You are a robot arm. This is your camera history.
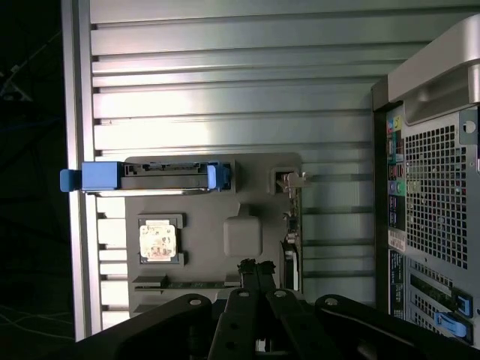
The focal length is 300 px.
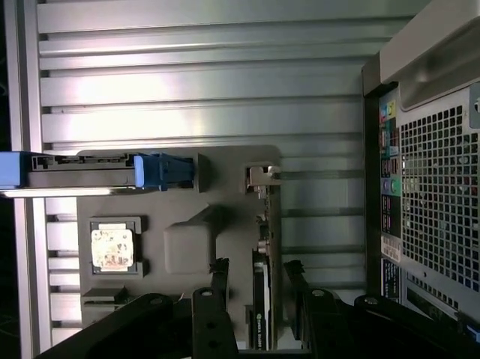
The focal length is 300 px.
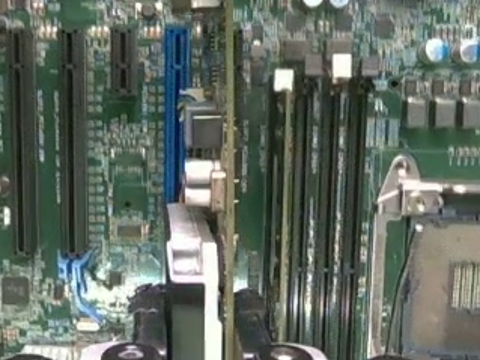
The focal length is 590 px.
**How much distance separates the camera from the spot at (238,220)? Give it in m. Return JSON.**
{"estimate_m": 0.238}

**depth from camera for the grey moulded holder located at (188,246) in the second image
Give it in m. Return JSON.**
{"estimate_m": 0.170}

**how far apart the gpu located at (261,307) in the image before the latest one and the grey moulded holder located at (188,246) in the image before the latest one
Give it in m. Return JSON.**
{"estimate_m": 0.102}

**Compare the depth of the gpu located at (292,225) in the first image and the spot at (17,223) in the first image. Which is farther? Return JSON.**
{"estimate": "spot at (17,223) in the first image"}

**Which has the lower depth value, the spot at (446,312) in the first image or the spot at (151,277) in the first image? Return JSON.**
{"estimate": "spot at (446,312) in the first image"}

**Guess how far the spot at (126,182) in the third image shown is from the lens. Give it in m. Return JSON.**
{"estimate_m": 0.233}

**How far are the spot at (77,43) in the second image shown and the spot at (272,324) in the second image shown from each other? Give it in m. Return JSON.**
{"estimate_m": 0.346}

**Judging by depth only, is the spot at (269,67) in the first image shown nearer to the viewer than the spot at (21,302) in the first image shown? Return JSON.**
{"estimate": true}

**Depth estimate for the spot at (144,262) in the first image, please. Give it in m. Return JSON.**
{"estimate_m": 0.353}

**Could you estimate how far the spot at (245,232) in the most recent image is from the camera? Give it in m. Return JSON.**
{"estimate_m": 0.239}

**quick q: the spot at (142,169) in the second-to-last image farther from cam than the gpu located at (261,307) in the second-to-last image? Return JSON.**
{"estimate": false}

